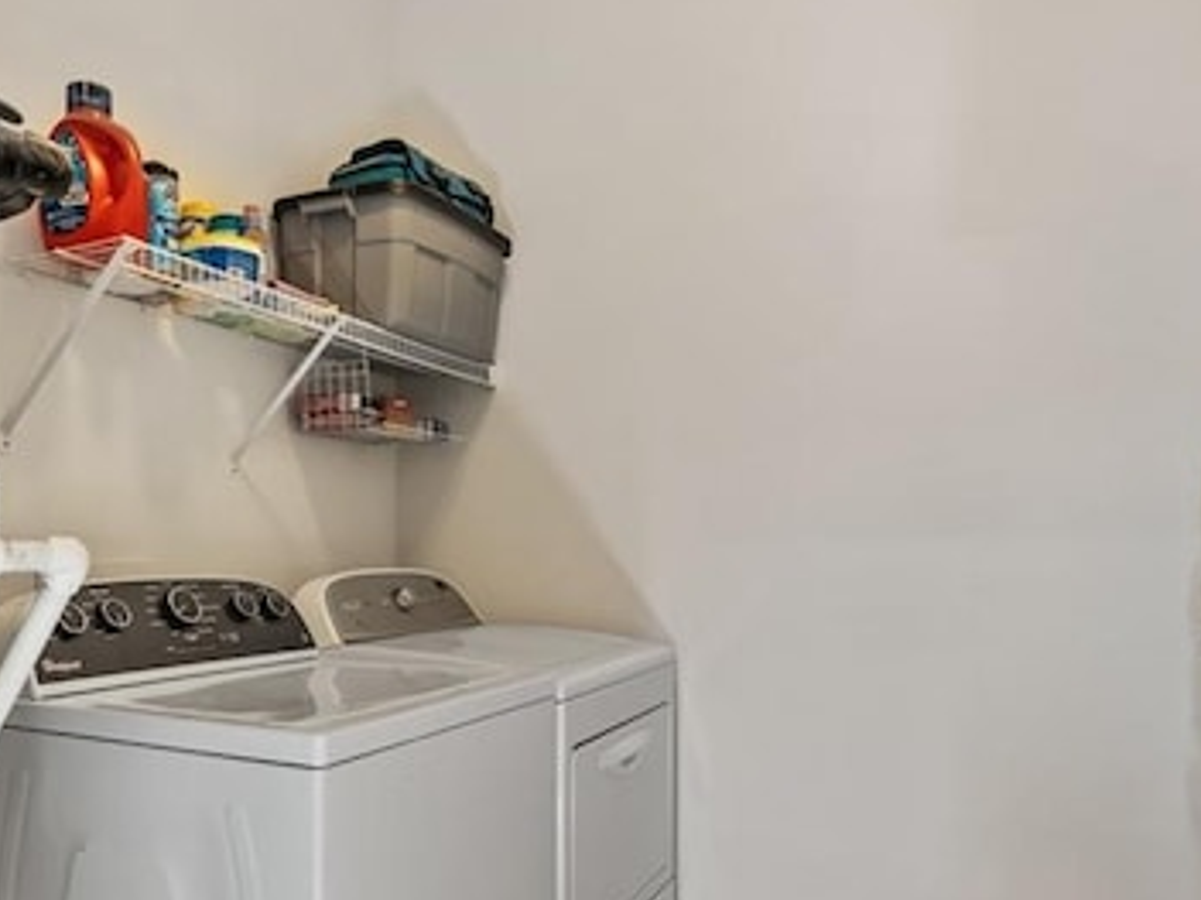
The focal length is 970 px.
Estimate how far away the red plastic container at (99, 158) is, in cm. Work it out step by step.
Edges: (91, 80), (91, 247)
Actual size ≈ 25.9 cm
Size in the image = 247 - 80 = 167 px
Distance = focal length × actual size / size in the image = 970 × 25.9 / 167 = 150.4 cm
